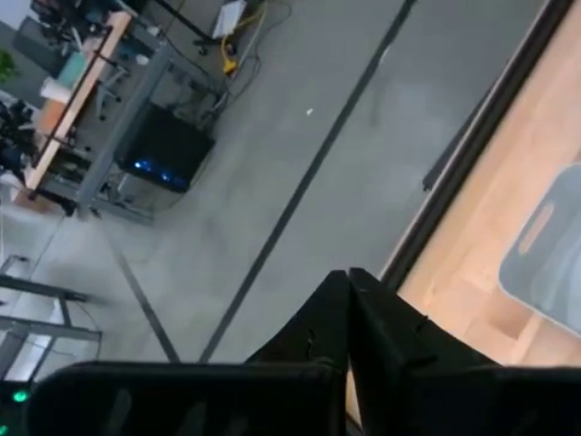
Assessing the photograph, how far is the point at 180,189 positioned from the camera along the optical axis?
9.293ft

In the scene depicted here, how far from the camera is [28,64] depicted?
2.652 metres

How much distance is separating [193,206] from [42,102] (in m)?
1.322

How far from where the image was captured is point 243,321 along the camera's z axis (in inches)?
76.67

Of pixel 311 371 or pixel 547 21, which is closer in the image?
pixel 311 371

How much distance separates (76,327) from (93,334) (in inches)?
5.24

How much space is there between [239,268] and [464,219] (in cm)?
174.3

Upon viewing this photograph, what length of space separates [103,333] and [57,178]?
45.46 inches

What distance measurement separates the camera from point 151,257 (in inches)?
112.01

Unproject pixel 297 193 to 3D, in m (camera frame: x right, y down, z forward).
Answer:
(0.037, -0.127, 2.018)

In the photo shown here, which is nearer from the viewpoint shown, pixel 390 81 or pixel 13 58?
pixel 390 81

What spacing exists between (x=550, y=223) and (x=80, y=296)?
12.295 ft

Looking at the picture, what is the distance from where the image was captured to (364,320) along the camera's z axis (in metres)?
0.084

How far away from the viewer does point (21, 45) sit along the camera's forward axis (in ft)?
9.078

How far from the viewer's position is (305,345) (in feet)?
0.208

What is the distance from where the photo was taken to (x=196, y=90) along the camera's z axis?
2.972 m

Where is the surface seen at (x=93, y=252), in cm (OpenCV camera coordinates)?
(-177.2, 31.3, 361.3)

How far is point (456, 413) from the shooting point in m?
0.046

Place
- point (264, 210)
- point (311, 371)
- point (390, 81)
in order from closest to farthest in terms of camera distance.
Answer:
point (311, 371), point (390, 81), point (264, 210)

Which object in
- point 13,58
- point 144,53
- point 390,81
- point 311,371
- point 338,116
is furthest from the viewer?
point 144,53

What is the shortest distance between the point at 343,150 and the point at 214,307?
107.9 centimetres

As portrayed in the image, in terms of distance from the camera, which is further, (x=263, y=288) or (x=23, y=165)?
(x=23, y=165)

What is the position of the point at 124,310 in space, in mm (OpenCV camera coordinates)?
(-1185, 663, 2844)
